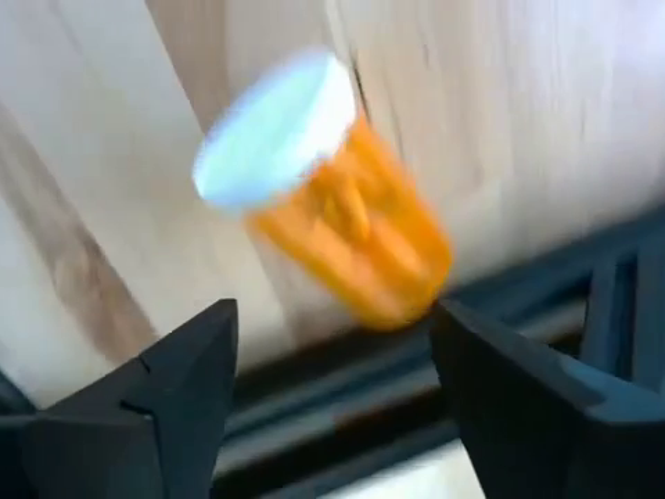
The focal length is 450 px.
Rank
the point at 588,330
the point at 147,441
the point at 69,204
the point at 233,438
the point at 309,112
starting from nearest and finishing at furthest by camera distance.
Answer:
the point at 147,441, the point at 309,112, the point at 69,204, the point at 588,330, the point at 233,438

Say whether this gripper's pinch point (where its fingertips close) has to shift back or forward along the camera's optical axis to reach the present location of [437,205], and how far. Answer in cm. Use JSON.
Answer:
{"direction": "forward", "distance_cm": 5.5}

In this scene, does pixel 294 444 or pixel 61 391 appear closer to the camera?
pixel 61 391

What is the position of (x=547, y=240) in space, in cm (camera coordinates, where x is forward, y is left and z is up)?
(18.6, -8.6, 0.4)

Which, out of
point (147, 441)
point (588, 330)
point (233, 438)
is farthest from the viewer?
point (233, 438)

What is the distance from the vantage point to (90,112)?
121 millimetres

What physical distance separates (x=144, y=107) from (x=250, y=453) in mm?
139

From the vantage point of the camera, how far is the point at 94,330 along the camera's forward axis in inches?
6.14

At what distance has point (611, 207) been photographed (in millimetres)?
185

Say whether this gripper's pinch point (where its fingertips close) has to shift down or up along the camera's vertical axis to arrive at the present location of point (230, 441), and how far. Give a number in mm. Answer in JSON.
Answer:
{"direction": "down", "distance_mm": 57}

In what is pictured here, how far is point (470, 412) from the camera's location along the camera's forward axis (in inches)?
3.55

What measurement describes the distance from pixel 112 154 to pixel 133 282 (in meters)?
0.045

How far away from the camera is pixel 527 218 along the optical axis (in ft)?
0.584

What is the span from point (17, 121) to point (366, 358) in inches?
5.34

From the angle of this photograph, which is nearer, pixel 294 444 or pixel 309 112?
pixel 309 112

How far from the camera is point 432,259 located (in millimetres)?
135

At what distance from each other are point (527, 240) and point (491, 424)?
11.7cm

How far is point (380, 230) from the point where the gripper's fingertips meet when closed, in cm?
2.9

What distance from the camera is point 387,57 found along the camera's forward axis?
0.440ft

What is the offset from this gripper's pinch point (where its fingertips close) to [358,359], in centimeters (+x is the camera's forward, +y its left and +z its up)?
(6.2, -0.6, -2.3)

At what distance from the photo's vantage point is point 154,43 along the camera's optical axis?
11.7cm

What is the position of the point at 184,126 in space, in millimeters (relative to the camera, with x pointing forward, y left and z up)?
(129, 43, 36)

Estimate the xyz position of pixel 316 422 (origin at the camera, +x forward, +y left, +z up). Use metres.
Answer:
(0.184, 0.007, -0.070)

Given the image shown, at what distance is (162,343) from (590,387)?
2.72 inches

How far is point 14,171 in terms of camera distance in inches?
4.84

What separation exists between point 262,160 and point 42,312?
10.7 cm
